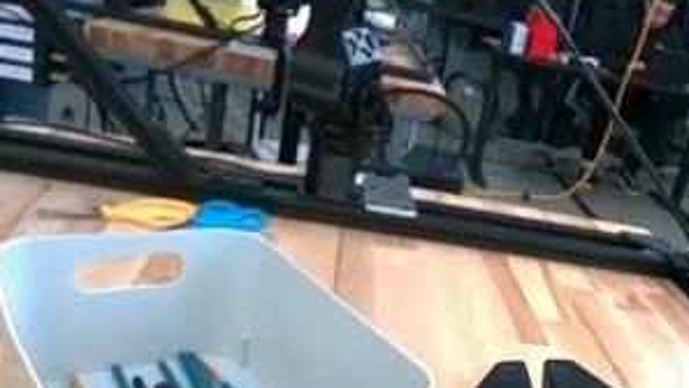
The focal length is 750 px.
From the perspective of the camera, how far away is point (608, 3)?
3503 millimetres

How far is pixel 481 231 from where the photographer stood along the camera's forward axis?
761 millimetres

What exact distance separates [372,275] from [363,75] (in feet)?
0.604

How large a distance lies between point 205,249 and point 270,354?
0.072 meters

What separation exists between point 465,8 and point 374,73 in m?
2.800

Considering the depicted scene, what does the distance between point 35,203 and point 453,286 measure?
1.169ft

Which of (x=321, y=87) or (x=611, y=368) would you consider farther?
(x=321, y=87)

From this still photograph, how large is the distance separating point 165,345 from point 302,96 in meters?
0.305

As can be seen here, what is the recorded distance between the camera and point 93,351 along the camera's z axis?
1.399 feet

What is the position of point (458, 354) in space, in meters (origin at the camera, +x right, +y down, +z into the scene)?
(0.080, 0.112, 0.520)

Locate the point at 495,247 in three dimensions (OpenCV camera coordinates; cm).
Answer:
(15.3, 5.3, 75.1)

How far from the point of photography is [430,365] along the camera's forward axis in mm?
499

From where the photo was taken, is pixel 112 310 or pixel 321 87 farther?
pixel 321 87

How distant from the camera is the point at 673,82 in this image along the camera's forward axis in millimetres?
3311

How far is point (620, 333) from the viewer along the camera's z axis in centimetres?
59.7

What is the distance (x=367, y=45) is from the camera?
27.44 inches

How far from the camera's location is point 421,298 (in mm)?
606

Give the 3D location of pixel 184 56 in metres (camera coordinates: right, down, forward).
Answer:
(-0.303, -0.264, 1.602)

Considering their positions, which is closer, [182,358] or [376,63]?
[182,358]

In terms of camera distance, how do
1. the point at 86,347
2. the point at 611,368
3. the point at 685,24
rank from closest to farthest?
1. the point at 86,347
2. the point at 611,368
3. the point at 685,24

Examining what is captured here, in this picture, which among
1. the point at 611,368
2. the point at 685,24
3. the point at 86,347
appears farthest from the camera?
the point at 685,24

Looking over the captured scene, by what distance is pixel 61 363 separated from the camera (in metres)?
0.414

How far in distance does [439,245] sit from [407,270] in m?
0.086
